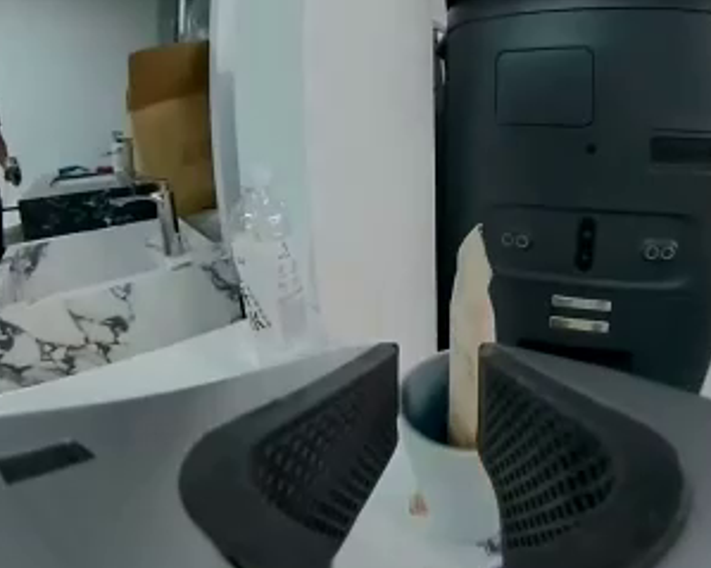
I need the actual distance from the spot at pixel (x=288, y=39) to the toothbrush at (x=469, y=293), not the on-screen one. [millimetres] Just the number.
389
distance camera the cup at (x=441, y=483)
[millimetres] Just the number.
188
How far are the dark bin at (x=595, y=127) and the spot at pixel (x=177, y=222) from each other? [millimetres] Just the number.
882
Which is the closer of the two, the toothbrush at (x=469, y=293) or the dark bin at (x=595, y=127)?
toothbrush
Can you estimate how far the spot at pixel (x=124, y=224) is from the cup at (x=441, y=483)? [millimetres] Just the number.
1008
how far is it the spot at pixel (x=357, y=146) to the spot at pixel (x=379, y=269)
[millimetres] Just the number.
183
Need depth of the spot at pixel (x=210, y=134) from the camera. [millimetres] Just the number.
1385
